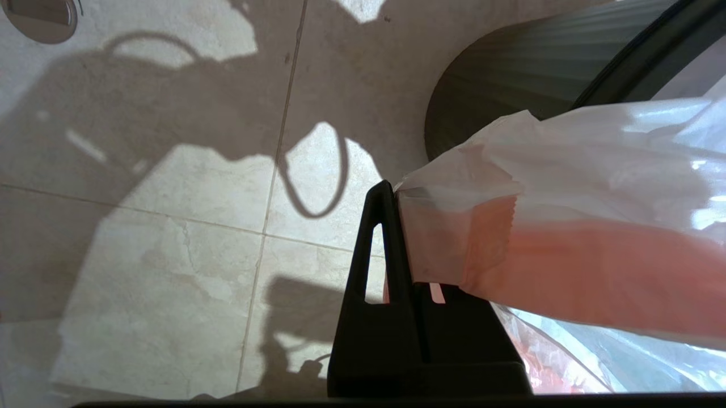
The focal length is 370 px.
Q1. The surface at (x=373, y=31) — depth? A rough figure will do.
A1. The camera is 14 in from the surface at (x=373, y=31).

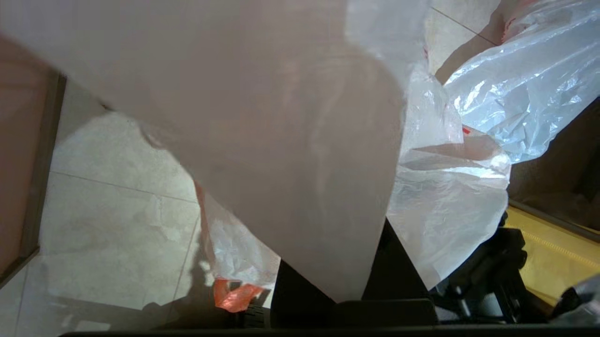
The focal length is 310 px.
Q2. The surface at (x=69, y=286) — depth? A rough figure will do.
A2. The camera is 26 in from the surface at (x=69, y=286).

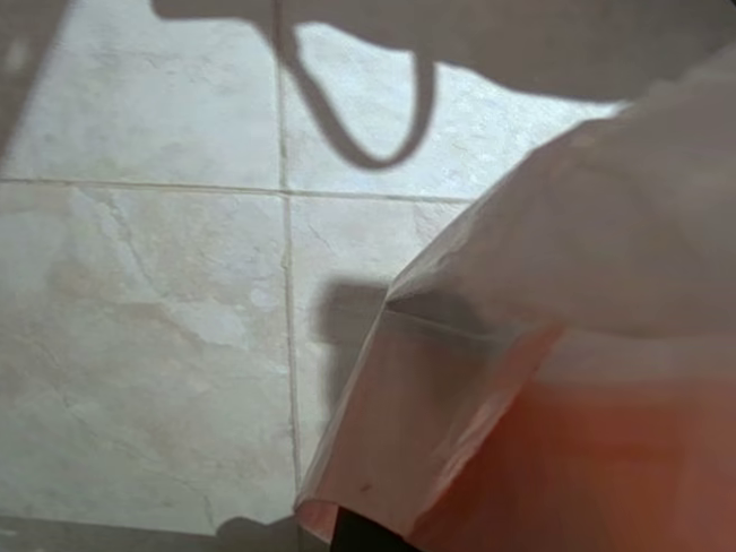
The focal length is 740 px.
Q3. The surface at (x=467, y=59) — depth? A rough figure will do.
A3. The camera is 13 in from the surface at (x=467, y=59).

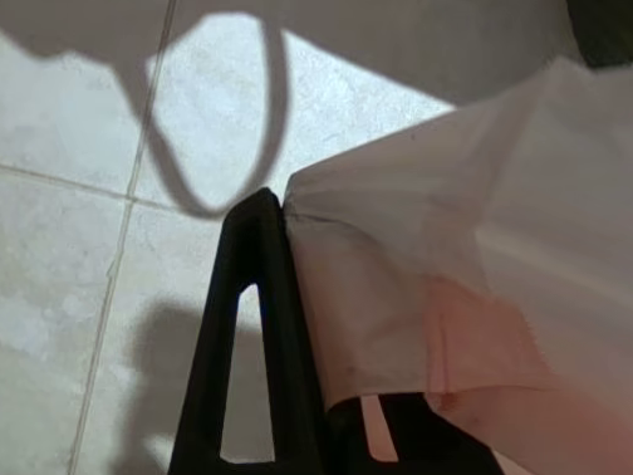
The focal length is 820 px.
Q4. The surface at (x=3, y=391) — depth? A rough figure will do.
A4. The camera is 17 in from the surface at (x=3, y=391).

